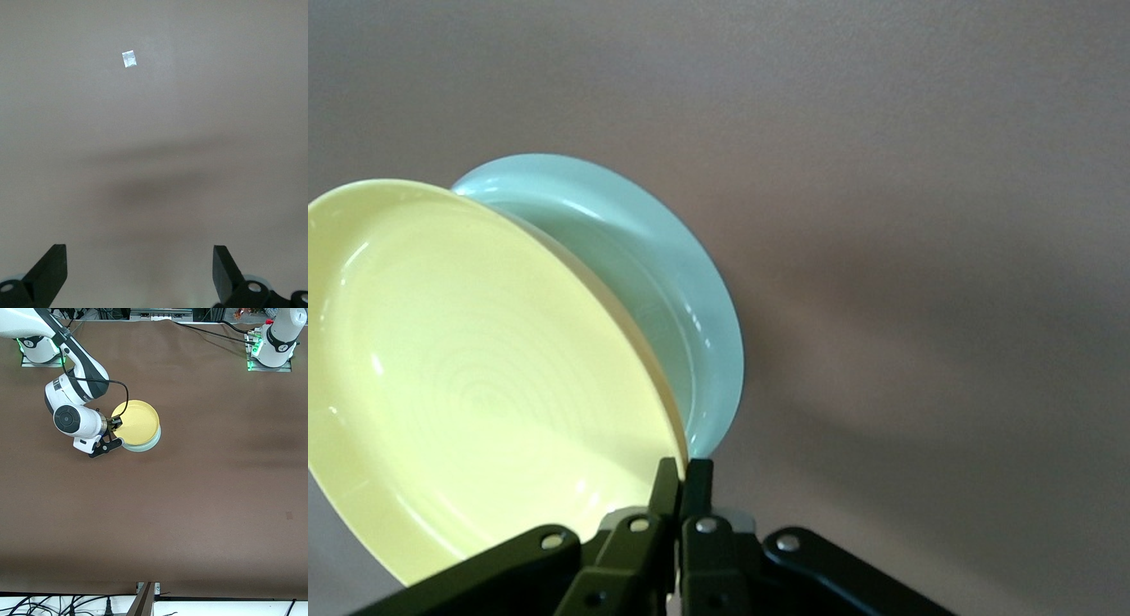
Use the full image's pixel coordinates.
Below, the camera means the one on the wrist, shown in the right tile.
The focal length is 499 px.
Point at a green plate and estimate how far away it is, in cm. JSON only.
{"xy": [676, 316], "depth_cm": 21.0}
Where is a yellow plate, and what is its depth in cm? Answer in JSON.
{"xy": [475, 399], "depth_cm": 18.8}
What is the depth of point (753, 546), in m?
0.116
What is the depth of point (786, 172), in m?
0.185
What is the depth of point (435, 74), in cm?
21.4
